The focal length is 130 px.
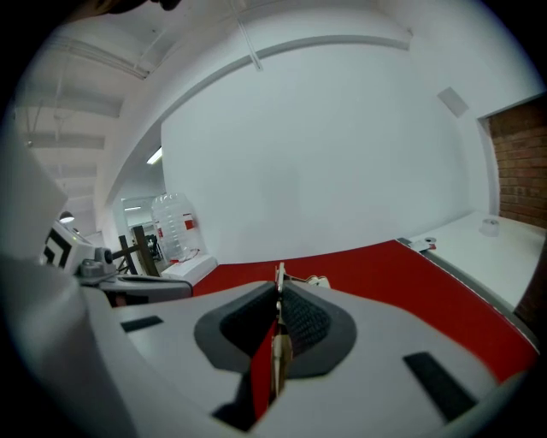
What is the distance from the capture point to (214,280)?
0.67 meters

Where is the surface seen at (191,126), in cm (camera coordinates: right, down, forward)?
(-63.8, -68.7, 74.4)

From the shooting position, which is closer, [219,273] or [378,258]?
[378,258]

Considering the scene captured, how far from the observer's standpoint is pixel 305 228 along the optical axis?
691 millimetres

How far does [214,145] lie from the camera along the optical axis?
727 mm

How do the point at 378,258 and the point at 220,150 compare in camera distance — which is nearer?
the point at 378,258

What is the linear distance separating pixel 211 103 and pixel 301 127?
680mm

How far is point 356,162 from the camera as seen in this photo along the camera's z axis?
1.871 ft

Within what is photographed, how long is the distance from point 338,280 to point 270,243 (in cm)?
42.0

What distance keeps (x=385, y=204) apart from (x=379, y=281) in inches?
16.53

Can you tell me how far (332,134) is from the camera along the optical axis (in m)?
0.57

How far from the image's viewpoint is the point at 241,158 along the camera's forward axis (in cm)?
70.2

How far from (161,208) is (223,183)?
1.373 ft

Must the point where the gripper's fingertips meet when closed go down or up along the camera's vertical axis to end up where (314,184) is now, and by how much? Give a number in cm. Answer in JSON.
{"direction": "up", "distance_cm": 22.6}

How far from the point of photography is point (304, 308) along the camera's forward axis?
0.254ft

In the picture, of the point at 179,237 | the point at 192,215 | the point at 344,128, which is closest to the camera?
the point at 344,128

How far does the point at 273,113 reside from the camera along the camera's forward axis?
616 mm

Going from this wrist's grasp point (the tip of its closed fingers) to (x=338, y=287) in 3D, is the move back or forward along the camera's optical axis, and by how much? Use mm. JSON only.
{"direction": "forward", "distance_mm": 312}

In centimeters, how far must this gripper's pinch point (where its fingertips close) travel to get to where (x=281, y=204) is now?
60.5

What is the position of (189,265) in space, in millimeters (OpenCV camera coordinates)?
(-546, 300, 697)

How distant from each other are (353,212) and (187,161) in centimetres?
113.6

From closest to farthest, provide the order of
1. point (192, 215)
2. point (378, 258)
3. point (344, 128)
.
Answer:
1. point (378, 258)
2. point (344, 128)
3. point (192, 215)

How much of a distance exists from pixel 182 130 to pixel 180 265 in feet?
3.30

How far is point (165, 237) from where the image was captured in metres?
0.64

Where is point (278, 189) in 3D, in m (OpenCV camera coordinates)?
(0.011, -0.153, 0.687)

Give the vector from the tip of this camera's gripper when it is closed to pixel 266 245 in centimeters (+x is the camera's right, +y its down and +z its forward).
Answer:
(-5.3, 10.9, 65.3)

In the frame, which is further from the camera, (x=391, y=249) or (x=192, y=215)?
(x=192, y=215)
